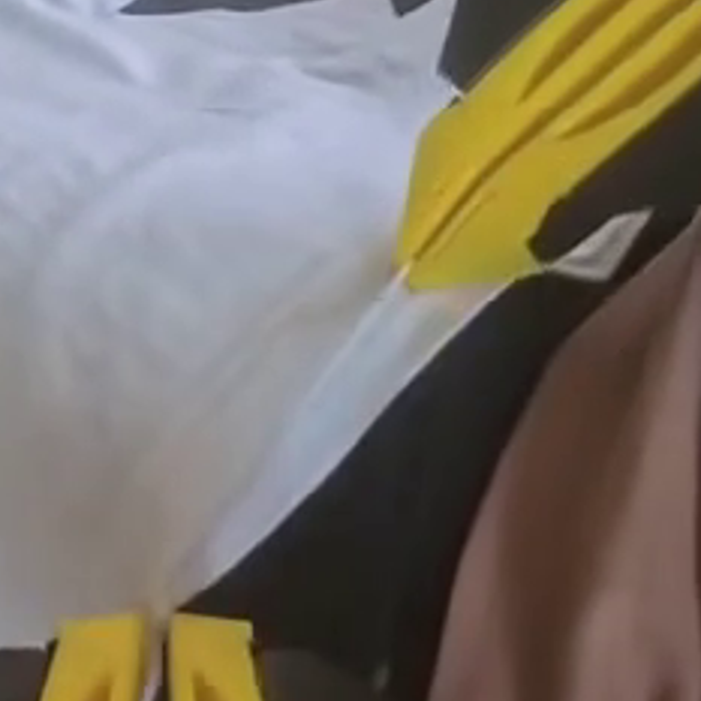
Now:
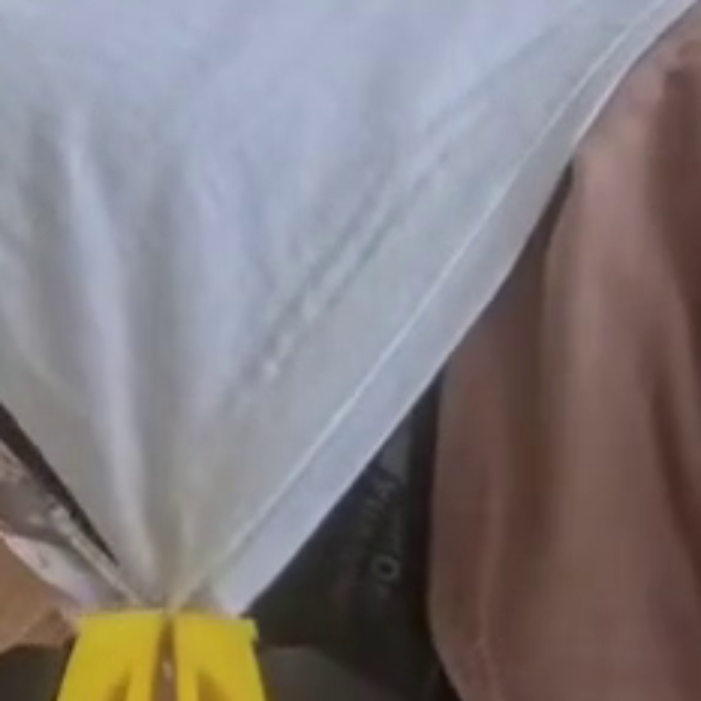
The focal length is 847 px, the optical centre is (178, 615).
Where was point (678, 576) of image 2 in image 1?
out of view
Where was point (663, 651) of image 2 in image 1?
out of view
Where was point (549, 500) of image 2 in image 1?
out of view
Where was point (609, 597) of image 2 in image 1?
out of view
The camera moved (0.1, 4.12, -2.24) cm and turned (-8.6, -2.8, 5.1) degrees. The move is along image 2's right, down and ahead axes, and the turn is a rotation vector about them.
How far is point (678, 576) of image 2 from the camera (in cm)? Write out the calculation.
Same point in image 1: out of view, so can't triangulate
Depth ~ 20.2 cm
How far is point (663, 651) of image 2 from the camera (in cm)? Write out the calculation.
Same point in image 1: out of view, so can't triangulate
Depth ~ 20.7 cm
